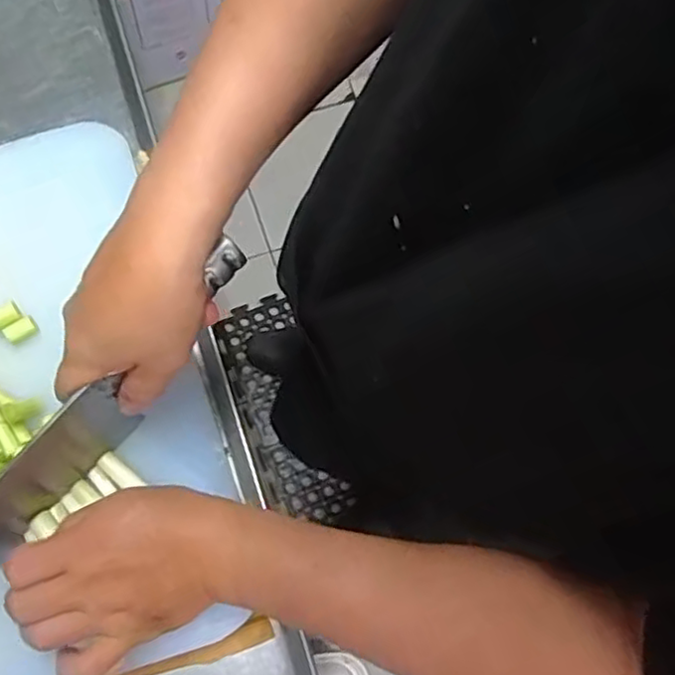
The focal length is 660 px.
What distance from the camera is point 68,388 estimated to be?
0.356m

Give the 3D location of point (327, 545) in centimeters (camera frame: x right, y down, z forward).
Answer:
(-0.8, 11.6, 36.0)

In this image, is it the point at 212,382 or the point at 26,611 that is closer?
the point at 26,611

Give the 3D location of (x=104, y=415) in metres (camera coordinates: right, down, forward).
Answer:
(-0.154, 0.052, 0.415)

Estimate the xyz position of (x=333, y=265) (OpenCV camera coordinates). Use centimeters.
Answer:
(-0.5, -3.5, 34.7)

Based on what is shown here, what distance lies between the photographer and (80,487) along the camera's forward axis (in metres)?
0.417

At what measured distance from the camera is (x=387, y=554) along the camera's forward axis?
0.349 m

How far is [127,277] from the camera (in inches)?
12.74

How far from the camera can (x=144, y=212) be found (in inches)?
13.05

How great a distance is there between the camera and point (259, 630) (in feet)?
1.379

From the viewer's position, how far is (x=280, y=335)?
4.297 feet

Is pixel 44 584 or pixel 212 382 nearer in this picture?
pixel 44 584

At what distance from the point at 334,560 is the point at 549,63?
0.254m

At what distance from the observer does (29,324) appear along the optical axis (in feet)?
1.465

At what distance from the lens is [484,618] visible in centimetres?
30.6

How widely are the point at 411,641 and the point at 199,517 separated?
136 mm

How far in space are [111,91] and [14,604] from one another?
0.413 metres

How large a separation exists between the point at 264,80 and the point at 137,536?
0.829 ft

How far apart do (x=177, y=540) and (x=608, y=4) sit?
1.029ft

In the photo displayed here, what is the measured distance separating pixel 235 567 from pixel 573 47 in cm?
29.2
